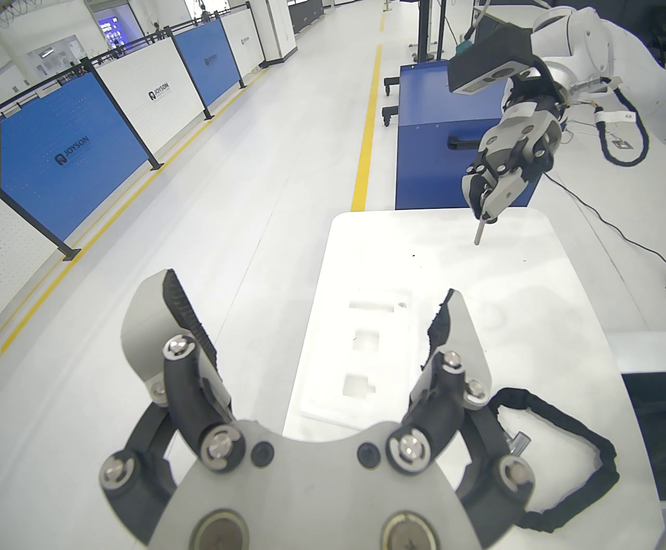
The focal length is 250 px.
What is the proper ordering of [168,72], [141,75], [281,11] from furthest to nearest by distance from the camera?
[281,11] → [168,72] → [141,75]

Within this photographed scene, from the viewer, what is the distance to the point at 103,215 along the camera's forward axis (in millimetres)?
2469

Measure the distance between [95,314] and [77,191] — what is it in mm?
1374

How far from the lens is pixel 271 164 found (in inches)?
93.10

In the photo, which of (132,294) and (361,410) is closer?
(361,410)

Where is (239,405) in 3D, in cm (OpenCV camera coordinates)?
(-34.9, 55.6, 108.2)

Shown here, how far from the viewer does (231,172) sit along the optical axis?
2.44 m

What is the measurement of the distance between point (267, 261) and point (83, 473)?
1361 mm

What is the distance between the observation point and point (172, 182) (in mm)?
2595

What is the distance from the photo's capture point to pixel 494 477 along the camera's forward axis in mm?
63

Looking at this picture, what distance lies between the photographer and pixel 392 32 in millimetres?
4827

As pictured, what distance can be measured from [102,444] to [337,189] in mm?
2038

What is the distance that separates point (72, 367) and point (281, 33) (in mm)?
6551

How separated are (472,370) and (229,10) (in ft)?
21.28

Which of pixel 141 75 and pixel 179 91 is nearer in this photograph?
pixel 141 75

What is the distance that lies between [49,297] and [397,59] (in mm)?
5163

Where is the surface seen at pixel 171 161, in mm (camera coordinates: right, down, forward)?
(-1790, -1424, 2945)

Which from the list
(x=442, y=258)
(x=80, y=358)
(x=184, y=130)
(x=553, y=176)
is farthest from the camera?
(x=184, y=130)

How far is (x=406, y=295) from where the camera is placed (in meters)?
0.55

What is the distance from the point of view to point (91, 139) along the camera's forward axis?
2.21 meters

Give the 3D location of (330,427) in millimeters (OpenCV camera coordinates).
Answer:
(20, 254, 421)

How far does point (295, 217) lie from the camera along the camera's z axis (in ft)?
5.91

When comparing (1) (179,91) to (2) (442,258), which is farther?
(1) (179,91)
